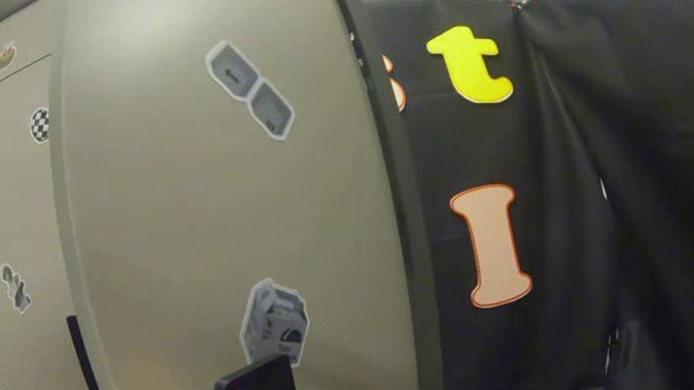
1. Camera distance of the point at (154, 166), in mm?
134
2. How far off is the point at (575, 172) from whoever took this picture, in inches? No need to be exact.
33
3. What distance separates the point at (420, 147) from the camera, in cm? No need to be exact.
84
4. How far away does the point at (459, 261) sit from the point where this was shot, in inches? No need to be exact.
32
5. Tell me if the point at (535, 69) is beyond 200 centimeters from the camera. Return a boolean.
False
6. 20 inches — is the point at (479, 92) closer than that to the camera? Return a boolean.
False
